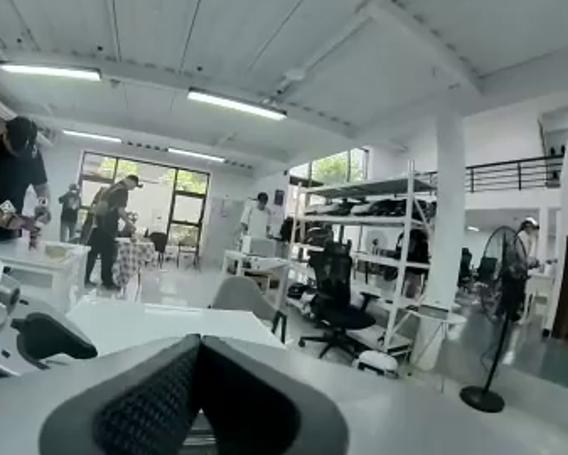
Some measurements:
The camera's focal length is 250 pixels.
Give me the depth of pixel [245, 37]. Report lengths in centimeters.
Approximately 209.0 centimeters.
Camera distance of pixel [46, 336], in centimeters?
Approximately 19.2 centimeters.
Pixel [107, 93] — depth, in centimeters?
Approximately 290.9 centimeters.
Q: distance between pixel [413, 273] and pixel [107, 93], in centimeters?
Approximately 474.8 centimeters.
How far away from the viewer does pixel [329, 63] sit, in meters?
Approximately 2.443 meters.
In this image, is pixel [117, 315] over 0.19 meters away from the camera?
Yes.
